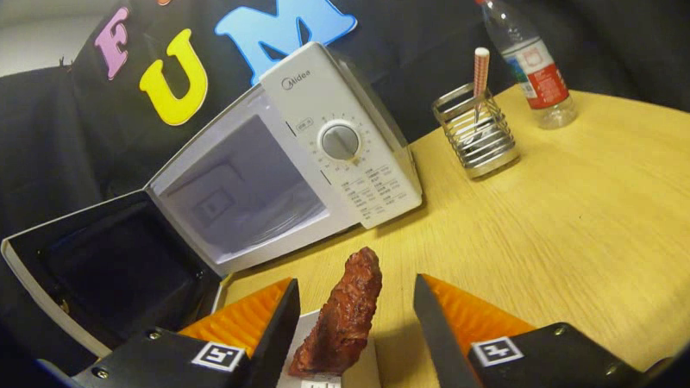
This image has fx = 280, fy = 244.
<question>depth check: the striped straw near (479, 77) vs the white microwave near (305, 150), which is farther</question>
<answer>the white microwave</answer>
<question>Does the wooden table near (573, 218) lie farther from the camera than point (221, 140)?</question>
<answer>no</answer>
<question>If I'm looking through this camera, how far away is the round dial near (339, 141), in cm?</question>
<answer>~28.0 cm</answer>
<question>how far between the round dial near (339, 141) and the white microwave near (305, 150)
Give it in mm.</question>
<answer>~41 mm</answer>
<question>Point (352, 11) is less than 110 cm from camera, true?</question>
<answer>yes</answer>
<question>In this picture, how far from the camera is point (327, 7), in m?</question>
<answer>~0.583 m</answer>
